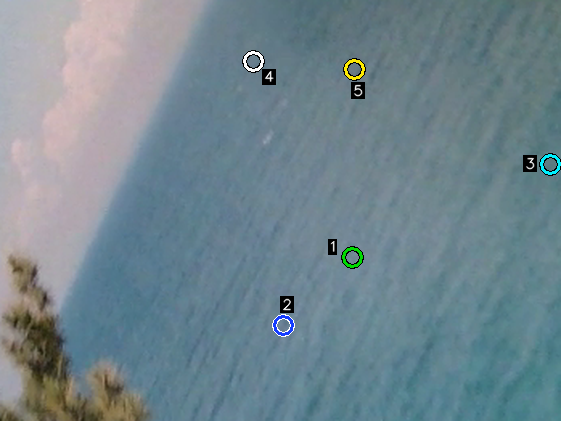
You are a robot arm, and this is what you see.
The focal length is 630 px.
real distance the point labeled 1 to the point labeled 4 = 45mm
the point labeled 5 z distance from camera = 122mm
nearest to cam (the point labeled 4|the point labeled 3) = the point labeled 3
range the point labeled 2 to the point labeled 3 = 63mm
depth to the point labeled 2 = 135mm
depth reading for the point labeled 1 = 127mm
